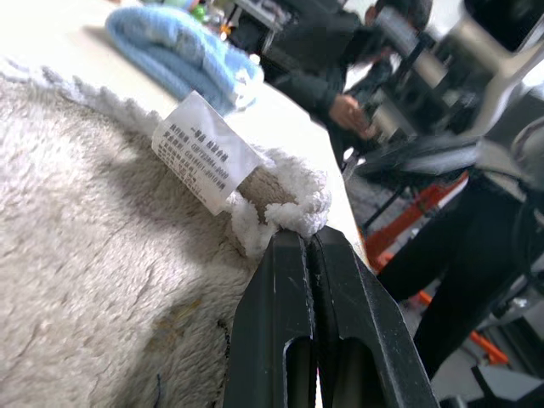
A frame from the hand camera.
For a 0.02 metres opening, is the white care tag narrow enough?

Nope.

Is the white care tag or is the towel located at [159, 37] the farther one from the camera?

I'd go with the towel.

